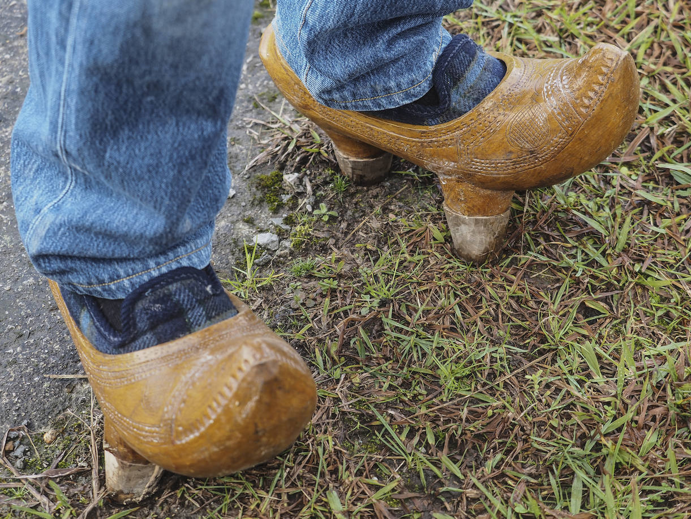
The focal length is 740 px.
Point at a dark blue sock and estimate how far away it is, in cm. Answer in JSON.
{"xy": [153, 311], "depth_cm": 46.7}
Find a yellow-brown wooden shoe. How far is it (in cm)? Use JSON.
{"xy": [490, 135], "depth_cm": 58.6}
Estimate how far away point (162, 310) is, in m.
0.469
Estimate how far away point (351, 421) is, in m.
0.560
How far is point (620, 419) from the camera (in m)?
0.550
